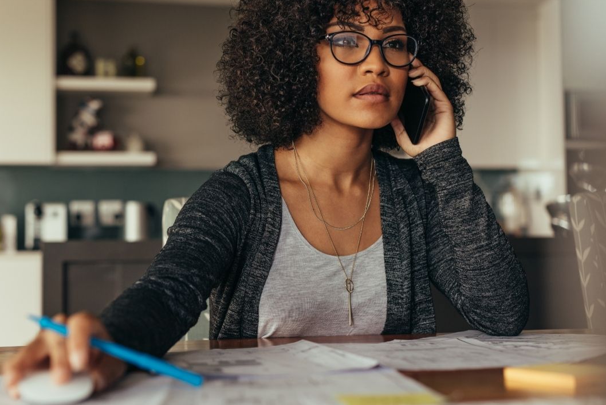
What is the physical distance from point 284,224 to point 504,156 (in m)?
3.76

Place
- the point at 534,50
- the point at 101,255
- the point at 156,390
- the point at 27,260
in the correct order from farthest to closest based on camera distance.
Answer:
1. the point at 534,50
2. the point at 27,260
3. the point at 101,255
4. the point at 156,390

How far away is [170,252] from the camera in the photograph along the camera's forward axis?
0.90 m

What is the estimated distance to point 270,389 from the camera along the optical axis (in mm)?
583

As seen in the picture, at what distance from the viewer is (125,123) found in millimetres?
4347

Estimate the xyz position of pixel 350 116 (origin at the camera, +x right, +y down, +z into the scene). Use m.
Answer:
(0.09, -0.15, 1.20)

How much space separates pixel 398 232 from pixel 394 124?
0.24 meters

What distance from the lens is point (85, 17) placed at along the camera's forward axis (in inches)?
168

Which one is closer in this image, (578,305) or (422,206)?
(578,305)

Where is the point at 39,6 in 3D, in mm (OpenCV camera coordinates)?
(-1577, -1175, 3983)

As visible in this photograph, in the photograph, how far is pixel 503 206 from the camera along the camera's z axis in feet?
15.4

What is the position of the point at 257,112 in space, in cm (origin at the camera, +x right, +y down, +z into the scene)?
(-9, -18, 136)

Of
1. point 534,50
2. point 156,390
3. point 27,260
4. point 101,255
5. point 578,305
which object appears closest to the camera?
point 578,305

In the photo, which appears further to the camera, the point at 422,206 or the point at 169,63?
the point at 169,63

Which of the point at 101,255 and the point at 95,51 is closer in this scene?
the point at 101,255

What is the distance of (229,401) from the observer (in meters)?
0.54

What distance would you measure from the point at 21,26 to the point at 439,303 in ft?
10.3

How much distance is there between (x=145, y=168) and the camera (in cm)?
437

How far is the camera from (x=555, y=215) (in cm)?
292

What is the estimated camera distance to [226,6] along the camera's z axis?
14.7ft

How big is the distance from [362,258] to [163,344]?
0.54 metres

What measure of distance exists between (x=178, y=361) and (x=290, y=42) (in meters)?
0.74

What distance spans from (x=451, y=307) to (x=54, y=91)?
2.95m
